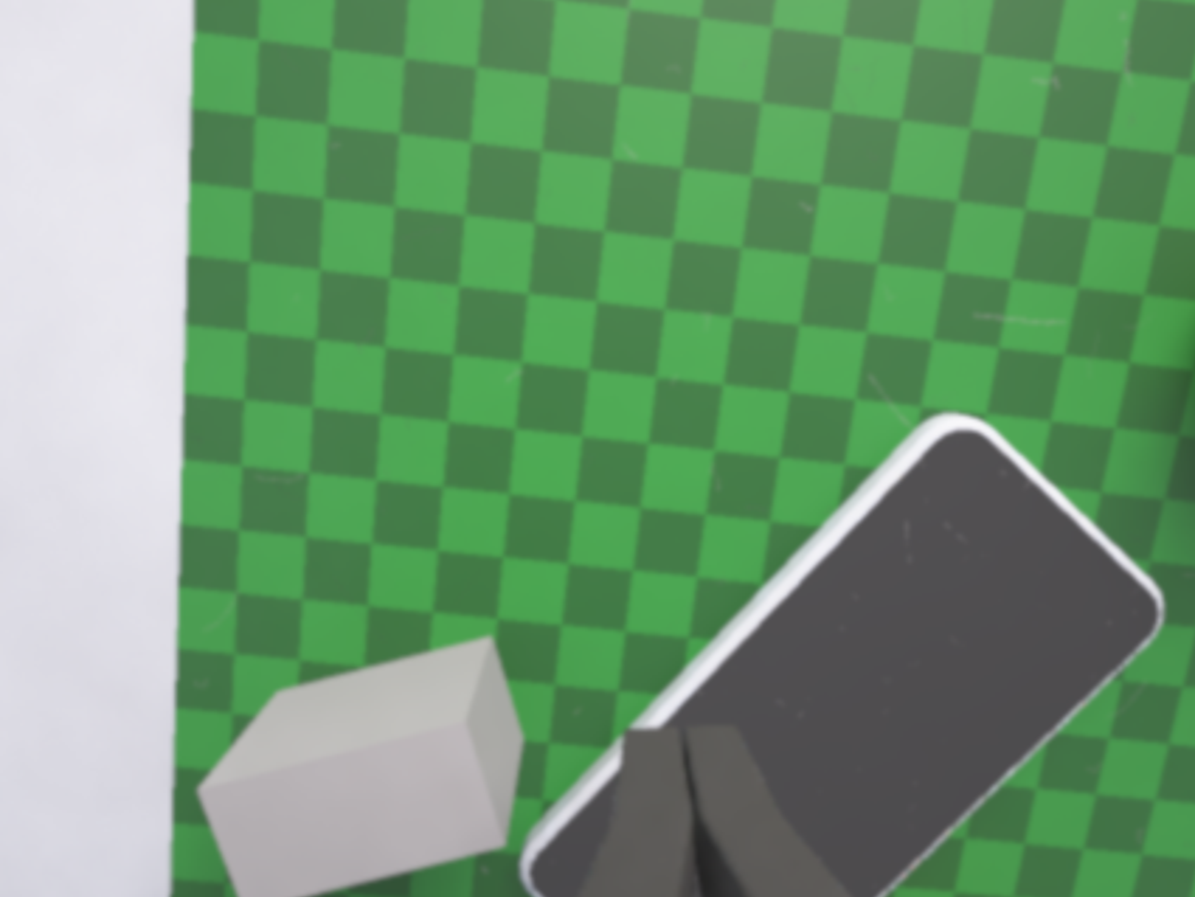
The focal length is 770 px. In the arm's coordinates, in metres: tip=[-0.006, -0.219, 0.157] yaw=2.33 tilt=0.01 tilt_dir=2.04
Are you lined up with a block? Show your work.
Block: pixel (369, 777)
Where the gripper would land: (650, 598)
Error right in the picture ≈ -0.055 m
Error up in the picture ≈ -0.019 m
Picture right, in the arm's axes = (cos(yaw), sin(yaw)) = (cos(2.33), sin(2.33)) = (-0.688, 0.725)
Picture up, in the arm's axes = (-sin(yaw), cos(yaw)) = (-0.725, -0.688)
Move = error right · picture right + error up · picture up = -0.055 · (-0.688, 0.725) + (-0.019) · (-0.725, -0.688) = (0.052, -0.027) m
Goal = tip + move = (-0.006, -0.219) + (0.052, -0.027) = (0.046, -0.246) m
Length of the move = √(0.052² + (-0.027)²) = 0.059 m
Lined up (within 0.02 m)? 0.059 ≥ 0.02, so no
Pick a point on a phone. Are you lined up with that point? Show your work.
Phone: pixel (895, 665)
Where the gripper would land: (650, 598)
Error right in the picture ≈ 0.054 m
Error up in the picture ≈ -0.014 m
Picture right, in the arm's axes = (cos(yaw), sin(yaw)) = (cos(2.33), sin(2.33)) = (-0.688, 0.725)
Picture up, in the arm's axes = (-sin(yaw), cos(yaw)) = (-0.725, -0.688)
Move = error right · picture right + error up · picture up = 0.054 · (-0.688, 0.725) + (-0.014) · (-0.725, -0.688) = (-0.027, 0.049) m
Goal = tip + move = (-0.006, -0.219) + (-0.027, 0.049) = (-0.033, -0.170) m
Length of the move = √((-0.027)² + 0.049²) = 0.056 m
Lined up (within 0.02 m)? 0.056 ≥ 0.02, so no
